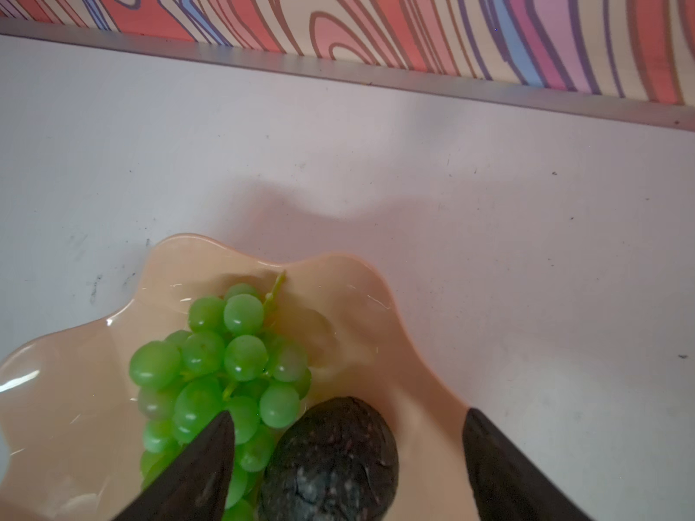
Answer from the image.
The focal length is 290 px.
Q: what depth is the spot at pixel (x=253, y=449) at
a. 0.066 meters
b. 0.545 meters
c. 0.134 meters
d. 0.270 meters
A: c. 0.134 meters
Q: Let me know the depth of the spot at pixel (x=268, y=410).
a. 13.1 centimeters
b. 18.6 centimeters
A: a. 13.1 centimeters
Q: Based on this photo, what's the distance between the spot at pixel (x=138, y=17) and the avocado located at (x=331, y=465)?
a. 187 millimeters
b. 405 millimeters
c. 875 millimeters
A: b. 405 millimeters
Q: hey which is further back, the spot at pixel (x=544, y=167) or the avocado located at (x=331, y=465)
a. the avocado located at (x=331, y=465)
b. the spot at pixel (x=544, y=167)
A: b. the spot at pixel (x=544, y=167)
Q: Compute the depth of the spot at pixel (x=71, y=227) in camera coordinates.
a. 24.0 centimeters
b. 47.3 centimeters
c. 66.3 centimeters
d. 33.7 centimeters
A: a. 24.0 centimeters
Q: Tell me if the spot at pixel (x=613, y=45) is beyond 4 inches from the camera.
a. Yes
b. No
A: a. Yes
